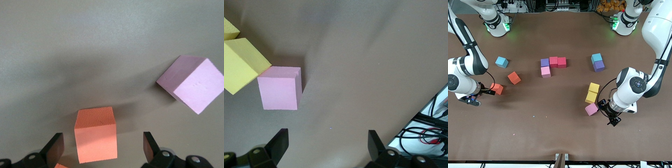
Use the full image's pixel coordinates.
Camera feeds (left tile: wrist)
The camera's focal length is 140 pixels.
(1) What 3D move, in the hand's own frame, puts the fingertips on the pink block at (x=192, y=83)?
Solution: Right 12.0cm; up 5.9cm; forward 2.6cm
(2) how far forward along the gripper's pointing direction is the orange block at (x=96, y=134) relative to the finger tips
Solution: Approximately 3.5cm
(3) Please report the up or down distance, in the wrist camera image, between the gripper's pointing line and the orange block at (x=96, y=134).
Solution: Down 1.9cm
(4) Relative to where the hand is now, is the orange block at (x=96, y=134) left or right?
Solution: Left
